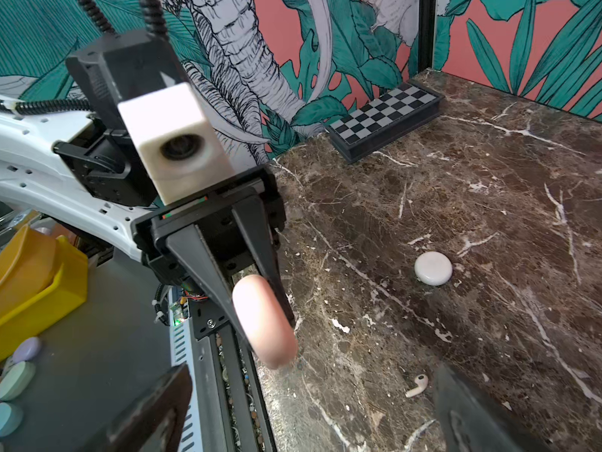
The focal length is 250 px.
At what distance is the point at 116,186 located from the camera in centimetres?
23.3

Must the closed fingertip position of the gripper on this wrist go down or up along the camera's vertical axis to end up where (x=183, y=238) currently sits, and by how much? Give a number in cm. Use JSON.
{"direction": "up", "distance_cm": 4.6}

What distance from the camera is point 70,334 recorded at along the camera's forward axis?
52.7cm

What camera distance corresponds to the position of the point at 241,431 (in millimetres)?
328

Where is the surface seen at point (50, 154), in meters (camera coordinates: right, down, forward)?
(-0.226, -0.060, 0.239)

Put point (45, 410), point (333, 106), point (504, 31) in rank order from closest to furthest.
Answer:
point (45, 410) → point (504, 31) → point (333, 106)

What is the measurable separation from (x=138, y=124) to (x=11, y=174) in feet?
0.96

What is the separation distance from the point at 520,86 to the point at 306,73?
1.621ft

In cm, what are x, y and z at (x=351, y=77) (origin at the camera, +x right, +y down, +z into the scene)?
(14.1, -38.3, 70.9)

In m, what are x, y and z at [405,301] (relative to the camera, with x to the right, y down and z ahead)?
(0.153, 0.103, 0.361)

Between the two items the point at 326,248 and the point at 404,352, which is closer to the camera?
the point at 404,352

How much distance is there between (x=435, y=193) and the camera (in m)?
0.46

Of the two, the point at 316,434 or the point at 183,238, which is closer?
the point at 183,238

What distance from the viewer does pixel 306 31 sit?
60.4 centimetres

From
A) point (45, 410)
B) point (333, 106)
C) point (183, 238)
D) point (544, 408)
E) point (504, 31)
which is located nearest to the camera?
point (183, 238)

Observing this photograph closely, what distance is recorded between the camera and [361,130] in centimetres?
58.4

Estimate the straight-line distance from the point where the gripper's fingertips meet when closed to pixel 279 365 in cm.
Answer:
3.9

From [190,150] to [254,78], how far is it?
576 millimetres

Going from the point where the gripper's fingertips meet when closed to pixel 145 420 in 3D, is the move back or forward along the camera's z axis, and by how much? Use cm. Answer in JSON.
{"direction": "back", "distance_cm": 2.5}

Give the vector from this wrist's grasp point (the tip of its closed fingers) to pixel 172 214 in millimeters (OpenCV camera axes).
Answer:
(-88, -60, 79)

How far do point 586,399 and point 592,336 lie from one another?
0.07 m

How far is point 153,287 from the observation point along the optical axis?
533 mm

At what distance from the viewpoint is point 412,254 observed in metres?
0.40

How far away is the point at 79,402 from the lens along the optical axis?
0.42 m

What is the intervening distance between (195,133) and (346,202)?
1.399ft

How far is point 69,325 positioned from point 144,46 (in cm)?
65.7
